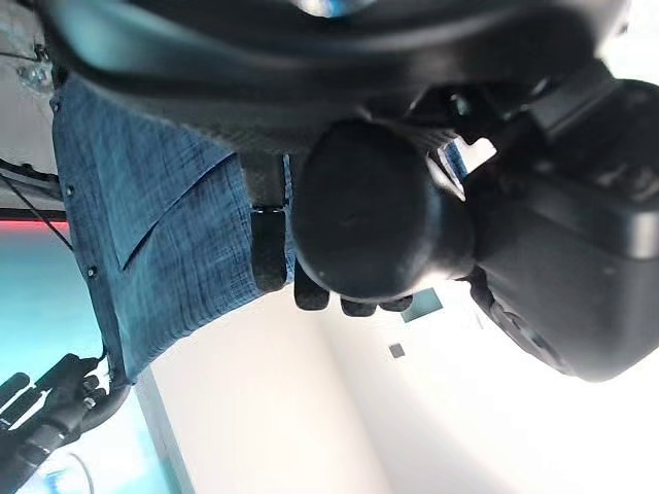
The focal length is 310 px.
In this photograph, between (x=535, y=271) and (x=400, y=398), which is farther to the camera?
(x=400, y=398)

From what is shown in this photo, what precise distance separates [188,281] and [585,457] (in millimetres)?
1544

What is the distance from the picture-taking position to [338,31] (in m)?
0.042

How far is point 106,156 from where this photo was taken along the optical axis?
1.119ft

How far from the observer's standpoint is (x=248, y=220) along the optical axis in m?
0.225

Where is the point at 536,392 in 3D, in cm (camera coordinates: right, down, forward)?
(79.2, 56.8, 128.9)

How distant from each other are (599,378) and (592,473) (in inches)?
61.85

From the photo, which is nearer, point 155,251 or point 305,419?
point 155,251

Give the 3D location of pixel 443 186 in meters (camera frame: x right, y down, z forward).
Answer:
(0.019, -0.014, 0.062)

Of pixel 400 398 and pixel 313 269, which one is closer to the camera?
pixel 313 269

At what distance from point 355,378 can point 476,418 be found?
727mm

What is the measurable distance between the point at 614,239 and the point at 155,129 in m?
0.335

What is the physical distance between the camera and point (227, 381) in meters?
1.418

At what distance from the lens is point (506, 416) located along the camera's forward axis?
1360mm

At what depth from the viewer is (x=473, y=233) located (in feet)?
0.241

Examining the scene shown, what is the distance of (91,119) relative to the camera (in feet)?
1.203

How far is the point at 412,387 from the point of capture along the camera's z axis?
5.496 ft
